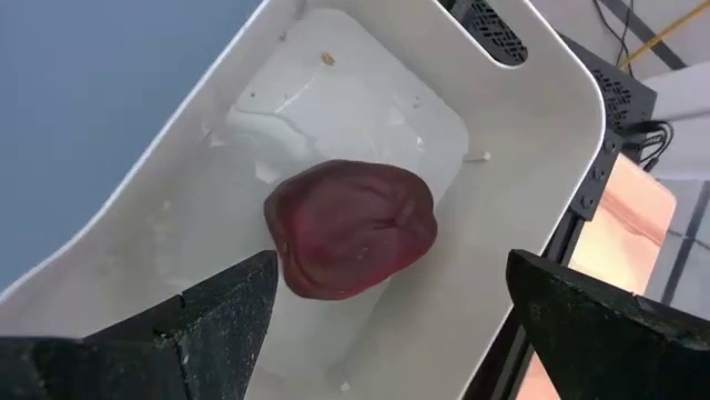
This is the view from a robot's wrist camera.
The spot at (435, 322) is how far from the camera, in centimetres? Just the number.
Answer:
16
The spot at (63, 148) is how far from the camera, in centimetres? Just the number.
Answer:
15
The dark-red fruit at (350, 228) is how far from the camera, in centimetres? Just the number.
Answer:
14
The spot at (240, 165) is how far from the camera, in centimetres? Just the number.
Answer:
17
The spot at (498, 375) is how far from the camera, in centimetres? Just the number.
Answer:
21
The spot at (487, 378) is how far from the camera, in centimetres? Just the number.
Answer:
21
